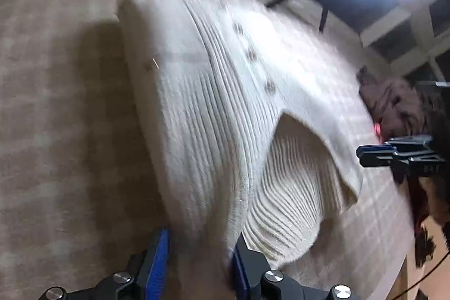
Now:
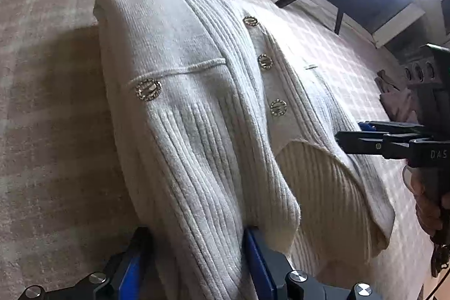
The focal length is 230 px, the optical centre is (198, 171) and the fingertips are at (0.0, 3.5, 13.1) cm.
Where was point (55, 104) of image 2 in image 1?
[87, 81]
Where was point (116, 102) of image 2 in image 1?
[139, 87]
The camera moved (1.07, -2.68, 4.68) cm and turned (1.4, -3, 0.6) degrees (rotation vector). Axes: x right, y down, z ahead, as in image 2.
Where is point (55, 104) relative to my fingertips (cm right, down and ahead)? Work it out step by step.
In image 1: (87, 81)
Lens distortion: too large to triangulate
Depth by eye ≈ 12.8 cm
Right of the camera ≈ -9.6 cm
Down from the camera ≈ -4.5 cm
Offset = (right, down, depth) − fingertips = (-9.6, -4.5, 12.8) − (0.0, 3.5, 13.1) = (-9.6, -8.0, -0.3) cm
If I closed now, would that point be between the fingertips? no
